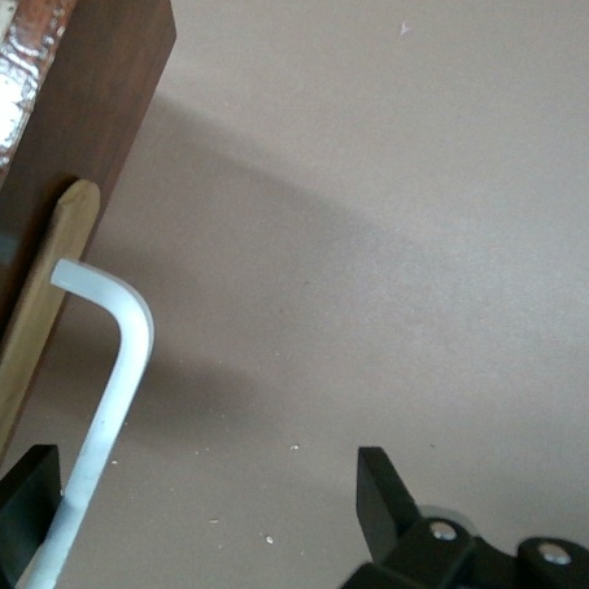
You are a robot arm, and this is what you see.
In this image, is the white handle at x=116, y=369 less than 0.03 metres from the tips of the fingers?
no
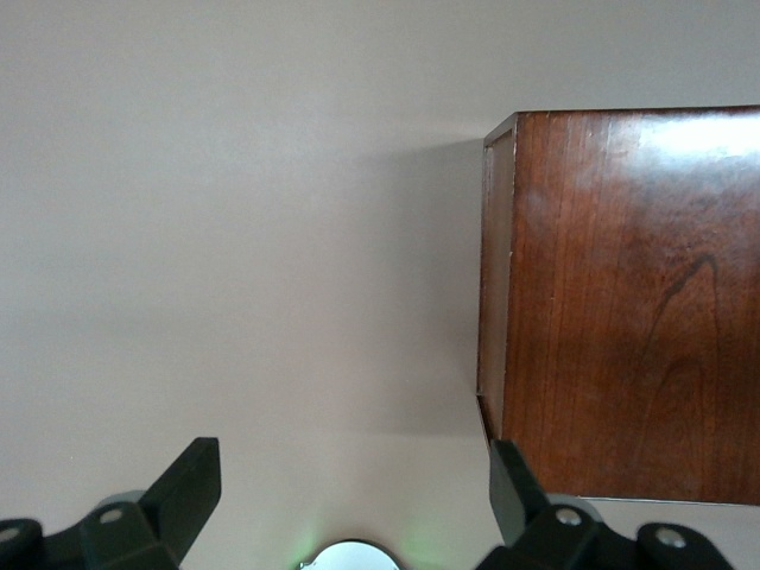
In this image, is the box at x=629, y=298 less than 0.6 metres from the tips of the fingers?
yes
